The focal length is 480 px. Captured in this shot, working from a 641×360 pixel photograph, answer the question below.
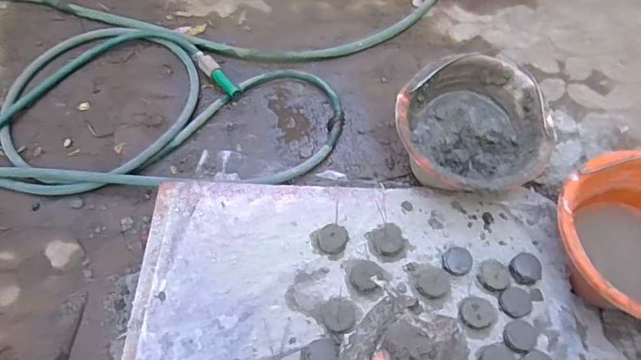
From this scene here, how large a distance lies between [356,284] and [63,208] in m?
0.524

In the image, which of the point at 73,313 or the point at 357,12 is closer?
the point at 73,313

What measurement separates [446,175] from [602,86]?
0.530 meters

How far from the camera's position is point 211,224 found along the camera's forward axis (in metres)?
0.765

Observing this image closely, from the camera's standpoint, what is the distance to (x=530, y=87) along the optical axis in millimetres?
802

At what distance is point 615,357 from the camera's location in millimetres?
711

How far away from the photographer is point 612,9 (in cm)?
111.6

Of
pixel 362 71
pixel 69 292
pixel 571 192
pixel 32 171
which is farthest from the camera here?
pixel 362 71

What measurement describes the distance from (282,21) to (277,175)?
1.328 feet

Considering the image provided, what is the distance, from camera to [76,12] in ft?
3.455

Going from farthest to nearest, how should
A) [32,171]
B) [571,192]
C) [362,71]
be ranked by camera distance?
[362,71] → [32,171] → [571,192]

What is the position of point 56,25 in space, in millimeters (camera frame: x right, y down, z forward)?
(-571, -334, 1046)

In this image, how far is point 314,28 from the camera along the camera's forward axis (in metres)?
1.064

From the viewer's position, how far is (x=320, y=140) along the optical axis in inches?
36.33

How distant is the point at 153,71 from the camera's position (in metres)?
0.998

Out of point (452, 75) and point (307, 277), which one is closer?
point (307, 277)

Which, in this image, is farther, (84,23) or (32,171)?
(84,23)

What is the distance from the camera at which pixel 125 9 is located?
42.22 inches

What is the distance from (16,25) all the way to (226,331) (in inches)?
32.75

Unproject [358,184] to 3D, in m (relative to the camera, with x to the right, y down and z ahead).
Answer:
(0.070, 0.008, 0.890)

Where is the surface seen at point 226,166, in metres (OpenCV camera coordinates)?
(-0.174, -0.025, 0.896)

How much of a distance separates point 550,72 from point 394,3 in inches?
14.67

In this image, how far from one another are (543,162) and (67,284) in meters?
0.772
